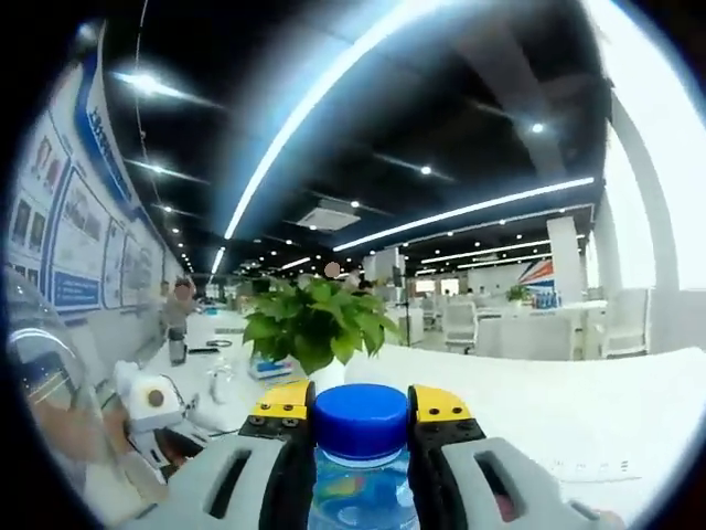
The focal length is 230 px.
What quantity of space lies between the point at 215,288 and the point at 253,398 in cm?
509.5

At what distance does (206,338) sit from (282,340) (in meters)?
1.09

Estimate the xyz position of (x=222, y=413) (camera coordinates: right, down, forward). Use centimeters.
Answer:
(-31.0, 31.4, 37.5)

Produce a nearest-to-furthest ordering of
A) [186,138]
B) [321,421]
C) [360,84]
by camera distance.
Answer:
[321,421] → [360,84] → [186,138]

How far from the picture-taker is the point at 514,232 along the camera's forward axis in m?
4.41

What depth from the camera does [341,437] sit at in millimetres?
68

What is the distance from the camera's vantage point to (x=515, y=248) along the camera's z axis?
446.0 centimetres

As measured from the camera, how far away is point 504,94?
4.908 ft

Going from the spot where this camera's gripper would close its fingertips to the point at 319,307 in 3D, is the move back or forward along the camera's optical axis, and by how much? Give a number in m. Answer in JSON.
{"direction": "forward", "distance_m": 0.328}

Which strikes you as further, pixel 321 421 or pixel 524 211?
pixel 524 211

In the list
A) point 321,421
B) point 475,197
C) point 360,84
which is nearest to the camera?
point 321,421

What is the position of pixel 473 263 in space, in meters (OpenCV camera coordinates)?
(2.462, -0.175, 4.761)

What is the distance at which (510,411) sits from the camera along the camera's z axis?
37.3 centimetres

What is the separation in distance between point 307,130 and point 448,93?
5.273 feet

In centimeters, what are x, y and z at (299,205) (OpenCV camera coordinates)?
(-110.6, -114.6, 388.5)

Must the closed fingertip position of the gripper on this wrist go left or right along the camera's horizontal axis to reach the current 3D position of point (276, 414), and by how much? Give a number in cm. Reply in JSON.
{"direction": "left", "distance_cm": 4.3}

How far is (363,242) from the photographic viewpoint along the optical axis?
507.4cm

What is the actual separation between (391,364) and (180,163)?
362.2 centimetres

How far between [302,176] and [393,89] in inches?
72.36

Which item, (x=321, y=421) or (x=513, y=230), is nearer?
(x=321, y=421)

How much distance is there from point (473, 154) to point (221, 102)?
9.981ft

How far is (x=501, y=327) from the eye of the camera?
33.26 inches

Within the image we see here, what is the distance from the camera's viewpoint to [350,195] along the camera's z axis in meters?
3.62

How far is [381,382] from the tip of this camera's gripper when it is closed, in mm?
622

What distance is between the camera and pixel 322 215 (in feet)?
13.38

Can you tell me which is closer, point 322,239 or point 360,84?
point 360,84

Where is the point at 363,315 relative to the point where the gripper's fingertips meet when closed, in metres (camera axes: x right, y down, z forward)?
(-0.009, 0.039, 0.368)
